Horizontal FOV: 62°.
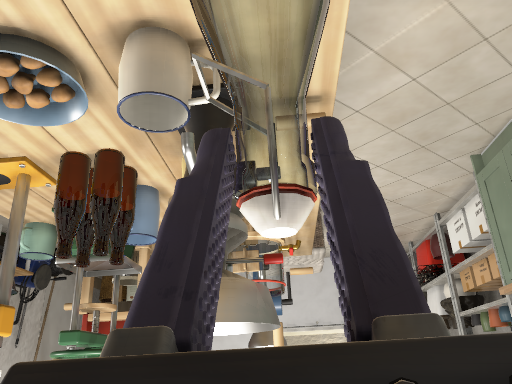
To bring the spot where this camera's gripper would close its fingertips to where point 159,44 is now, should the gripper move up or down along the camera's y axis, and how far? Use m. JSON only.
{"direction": "up", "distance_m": 0.178}

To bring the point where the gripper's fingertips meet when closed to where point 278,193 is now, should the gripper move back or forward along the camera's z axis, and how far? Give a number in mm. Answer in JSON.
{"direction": "back", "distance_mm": 30}

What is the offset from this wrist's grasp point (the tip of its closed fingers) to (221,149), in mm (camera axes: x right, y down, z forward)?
(-19, 5, -20)

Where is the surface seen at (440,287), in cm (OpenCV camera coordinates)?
(181.5, 94.0, 415.5)

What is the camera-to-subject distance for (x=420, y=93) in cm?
212.9

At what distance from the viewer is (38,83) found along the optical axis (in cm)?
67.5

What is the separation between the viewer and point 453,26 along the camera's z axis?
1.71 m

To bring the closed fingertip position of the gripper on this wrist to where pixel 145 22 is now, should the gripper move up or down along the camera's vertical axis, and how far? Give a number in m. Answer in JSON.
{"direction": "up", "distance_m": 0.210}

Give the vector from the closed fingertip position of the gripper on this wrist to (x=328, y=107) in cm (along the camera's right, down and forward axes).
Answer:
(12.8, -13.7, 61.6)

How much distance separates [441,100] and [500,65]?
0.31 meters

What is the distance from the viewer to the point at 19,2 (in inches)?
21.00

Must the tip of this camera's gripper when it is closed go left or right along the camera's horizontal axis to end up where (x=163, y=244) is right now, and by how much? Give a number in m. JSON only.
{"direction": "left", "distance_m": 0.030}

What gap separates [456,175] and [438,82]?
1272 millimetres

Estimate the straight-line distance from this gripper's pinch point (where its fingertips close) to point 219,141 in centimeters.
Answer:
2.4

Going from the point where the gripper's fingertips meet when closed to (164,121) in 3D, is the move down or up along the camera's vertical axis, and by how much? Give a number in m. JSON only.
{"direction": "up", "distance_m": 0.086}

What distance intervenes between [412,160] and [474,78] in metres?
0.87

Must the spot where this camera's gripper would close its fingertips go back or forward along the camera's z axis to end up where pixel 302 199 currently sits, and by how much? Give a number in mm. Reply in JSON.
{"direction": "back", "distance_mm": 25}

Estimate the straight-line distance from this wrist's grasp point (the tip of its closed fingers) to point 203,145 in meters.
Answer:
0.03

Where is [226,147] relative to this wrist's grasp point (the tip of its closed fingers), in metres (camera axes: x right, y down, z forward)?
(-0.017, 0.004, -0.018)

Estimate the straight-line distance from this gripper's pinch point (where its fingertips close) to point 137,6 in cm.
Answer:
46.8
